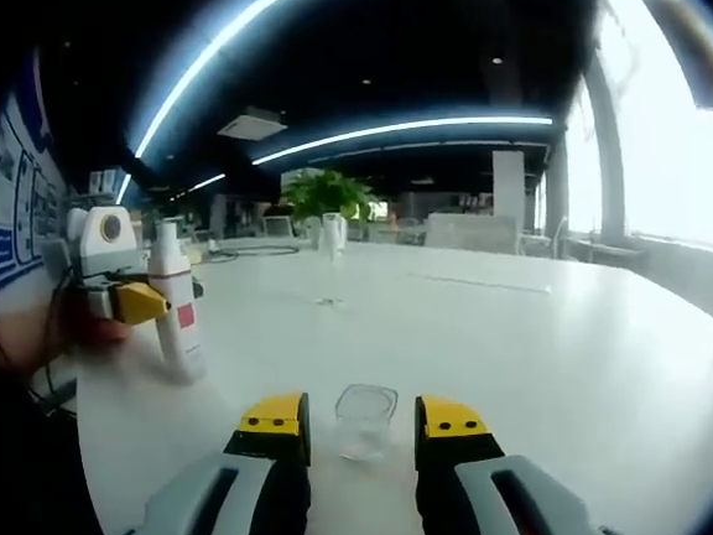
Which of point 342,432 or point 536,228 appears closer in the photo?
point 342,432

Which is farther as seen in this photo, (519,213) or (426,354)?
(519,213)

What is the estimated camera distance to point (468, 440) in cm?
6.3

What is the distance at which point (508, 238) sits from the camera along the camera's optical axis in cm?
102.6

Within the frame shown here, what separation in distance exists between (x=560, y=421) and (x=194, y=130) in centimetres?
489.4

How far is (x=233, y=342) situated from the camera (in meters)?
0.232

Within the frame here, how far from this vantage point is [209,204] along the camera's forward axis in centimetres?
508.1

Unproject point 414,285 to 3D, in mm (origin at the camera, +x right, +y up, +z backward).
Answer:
(105, -33, -472)

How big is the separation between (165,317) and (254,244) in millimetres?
1239

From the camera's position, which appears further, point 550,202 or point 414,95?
point 550,202

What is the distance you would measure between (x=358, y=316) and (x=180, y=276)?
0.213 meters

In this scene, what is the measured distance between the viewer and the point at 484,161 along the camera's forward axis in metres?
4.857

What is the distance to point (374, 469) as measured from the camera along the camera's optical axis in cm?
9.8

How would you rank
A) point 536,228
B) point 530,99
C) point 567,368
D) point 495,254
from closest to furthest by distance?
point 567,368, point 495,254, point 530,99, point 536,228

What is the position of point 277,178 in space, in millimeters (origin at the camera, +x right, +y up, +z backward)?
(-1723, 1924, -5336)

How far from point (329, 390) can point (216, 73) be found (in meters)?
3.534

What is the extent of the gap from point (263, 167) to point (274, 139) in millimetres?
1185

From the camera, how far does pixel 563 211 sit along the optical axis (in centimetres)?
330.7

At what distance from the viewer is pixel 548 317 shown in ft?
0.908

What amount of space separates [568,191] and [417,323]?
451.8cm

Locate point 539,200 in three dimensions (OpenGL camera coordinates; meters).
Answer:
(3.885, 1.480, -4.525)

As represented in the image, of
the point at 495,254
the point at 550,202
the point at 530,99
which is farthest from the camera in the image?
the point at 550,202

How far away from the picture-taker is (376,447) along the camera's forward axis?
113 mm
